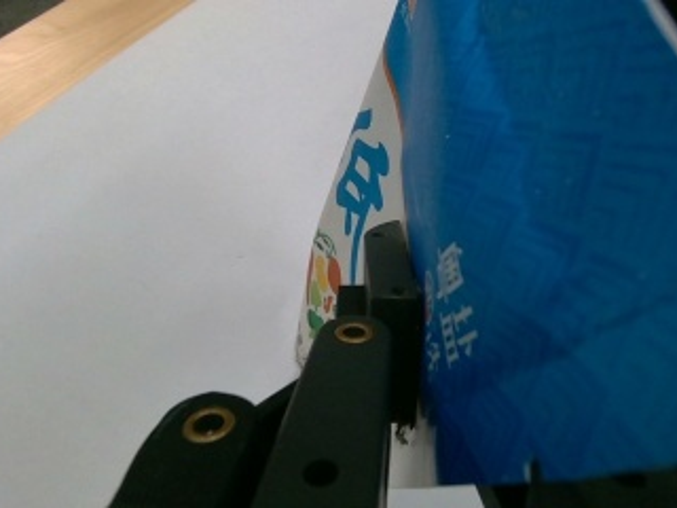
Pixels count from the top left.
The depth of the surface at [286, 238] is 28.2 centimeters.
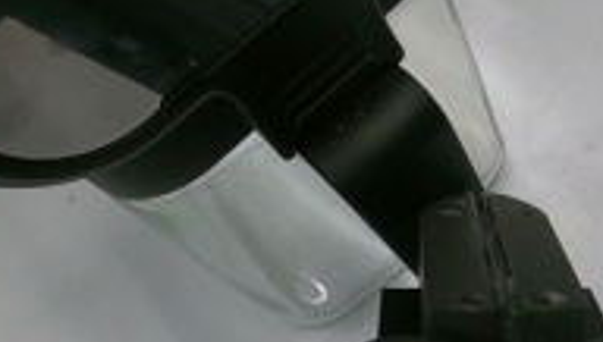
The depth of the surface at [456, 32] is 19.6 centimeters.
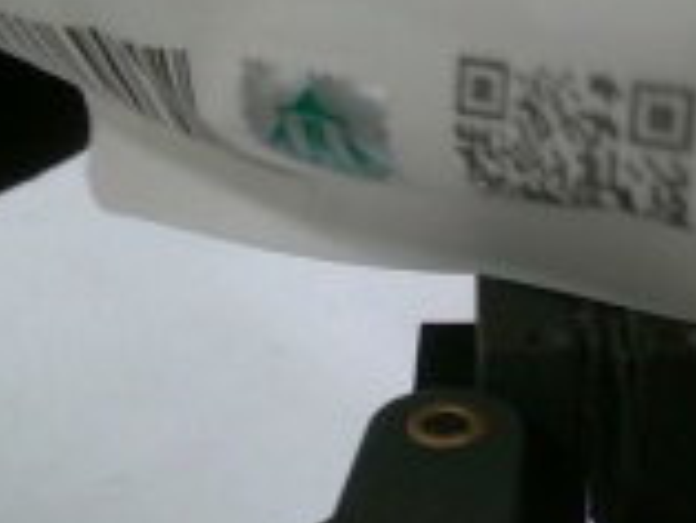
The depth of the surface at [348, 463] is 24.0 centimeters.
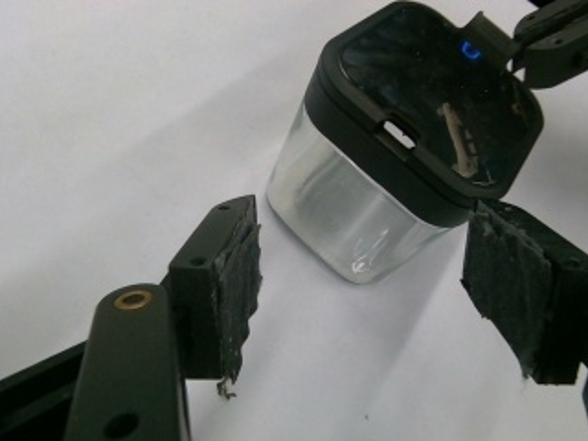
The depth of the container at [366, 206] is 14.2 centimeters.
